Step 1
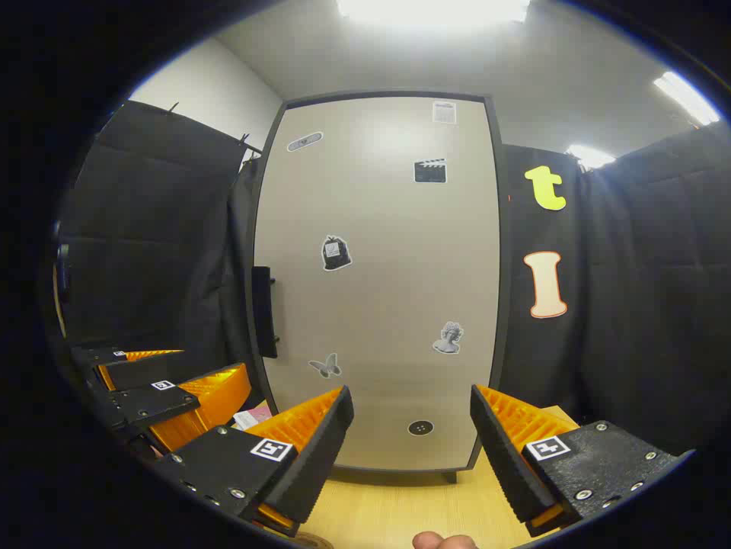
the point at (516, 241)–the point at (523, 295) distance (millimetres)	313
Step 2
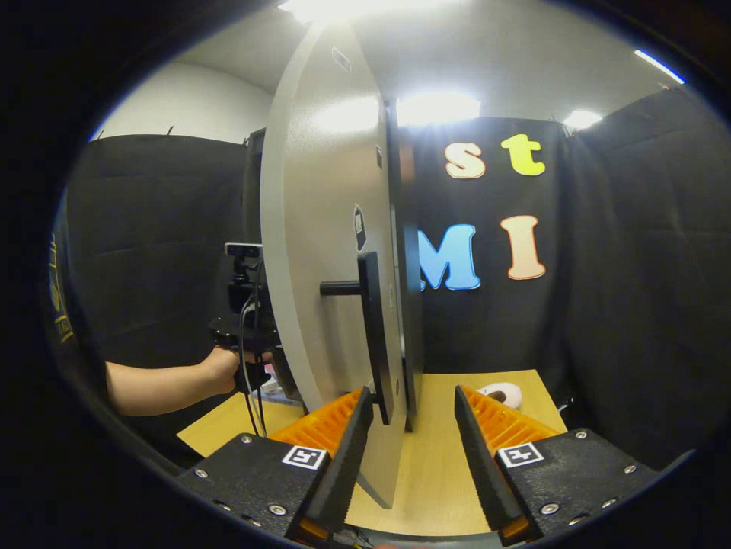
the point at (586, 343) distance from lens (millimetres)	634
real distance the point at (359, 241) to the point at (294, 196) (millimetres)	121
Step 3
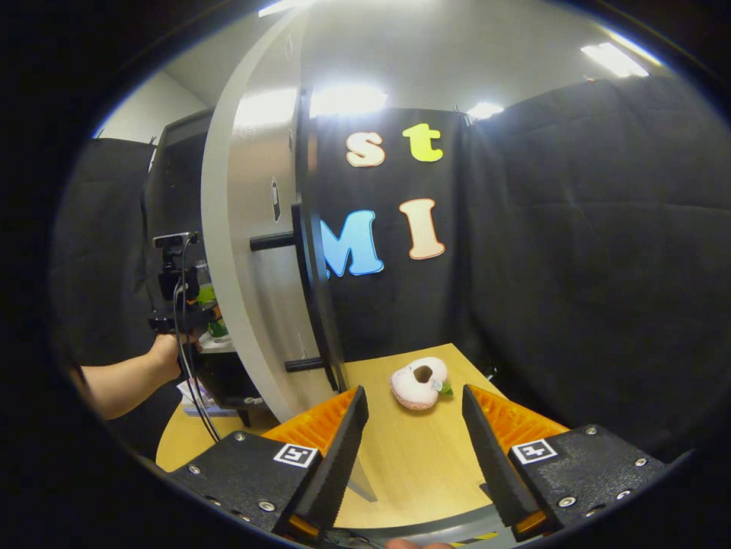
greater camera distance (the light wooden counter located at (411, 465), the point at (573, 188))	point at (573, 188)
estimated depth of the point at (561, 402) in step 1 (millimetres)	622
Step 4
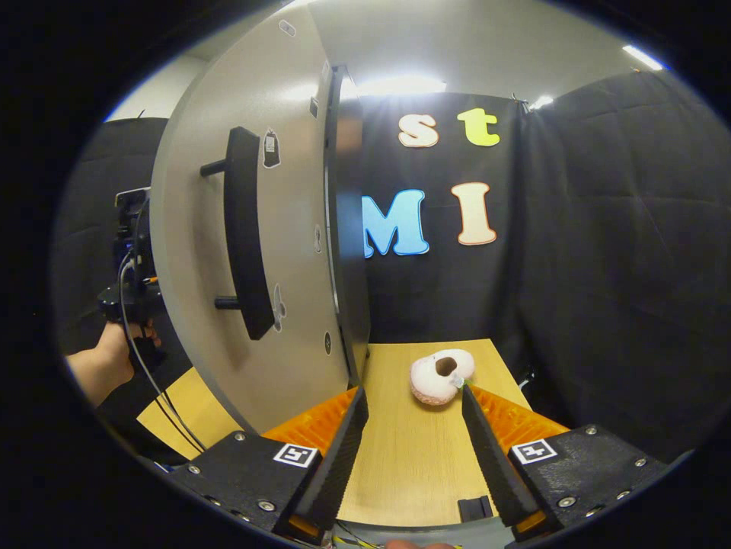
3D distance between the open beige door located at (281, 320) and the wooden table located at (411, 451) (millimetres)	452
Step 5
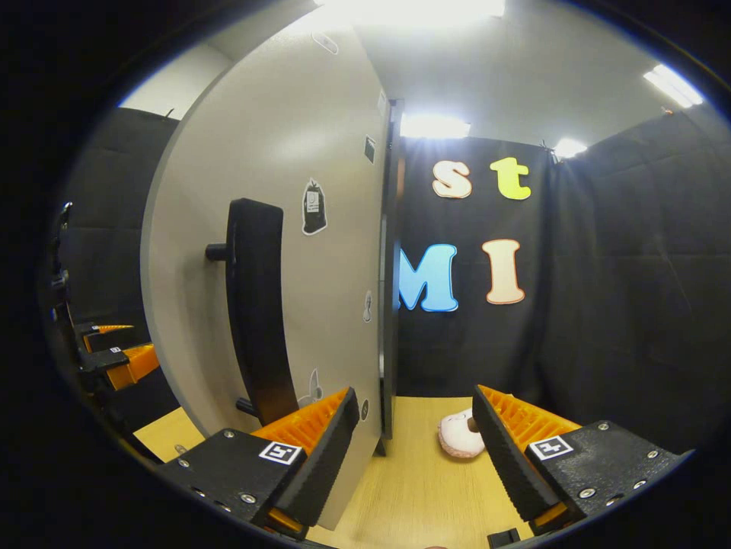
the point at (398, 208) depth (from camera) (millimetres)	388
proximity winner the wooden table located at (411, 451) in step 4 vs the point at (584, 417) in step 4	wooden table located at (411, 451) in step 4
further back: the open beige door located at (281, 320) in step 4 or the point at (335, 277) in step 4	point at (335, 277) in step 4
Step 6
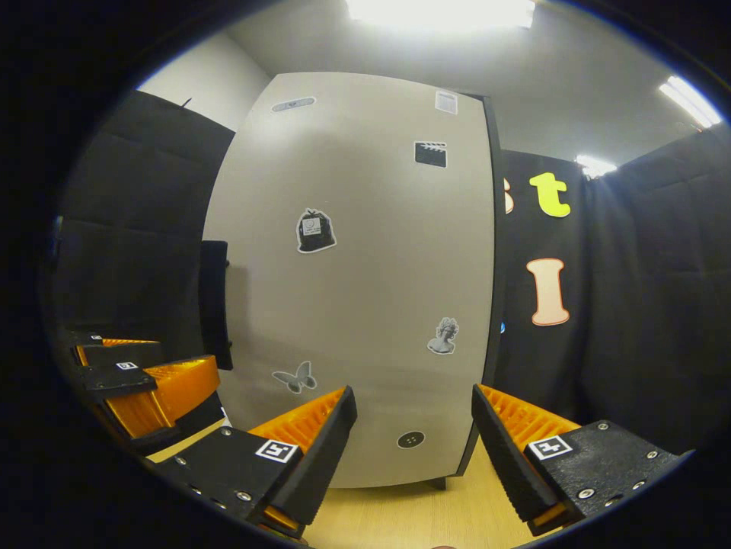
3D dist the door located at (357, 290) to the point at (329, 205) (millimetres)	95
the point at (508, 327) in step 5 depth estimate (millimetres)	847
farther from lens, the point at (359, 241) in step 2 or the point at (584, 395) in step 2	point at (584, 395) in step 2
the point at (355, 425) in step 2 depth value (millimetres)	95
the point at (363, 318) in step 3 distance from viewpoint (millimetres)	1034
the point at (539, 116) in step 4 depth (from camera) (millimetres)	711
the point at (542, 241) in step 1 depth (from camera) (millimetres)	906
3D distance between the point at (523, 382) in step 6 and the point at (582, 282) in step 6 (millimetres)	543
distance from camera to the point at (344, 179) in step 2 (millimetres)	200
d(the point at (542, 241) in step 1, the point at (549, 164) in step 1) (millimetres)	499
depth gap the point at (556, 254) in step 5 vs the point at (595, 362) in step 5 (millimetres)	300
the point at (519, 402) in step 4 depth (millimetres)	459
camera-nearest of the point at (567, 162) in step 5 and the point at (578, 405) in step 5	point at (578, 405) in step 5
